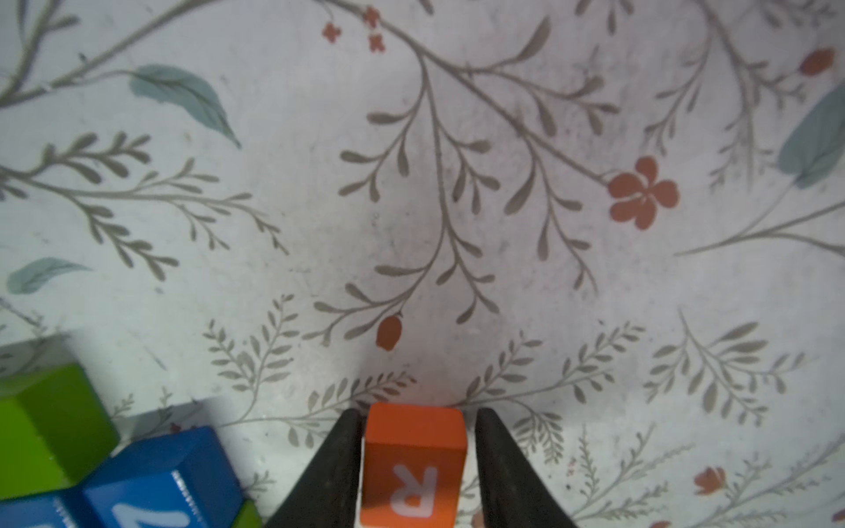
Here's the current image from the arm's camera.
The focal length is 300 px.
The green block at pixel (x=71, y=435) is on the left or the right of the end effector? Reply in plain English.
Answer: Looks like left.
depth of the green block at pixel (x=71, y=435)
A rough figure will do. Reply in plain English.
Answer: That's 9 cm.
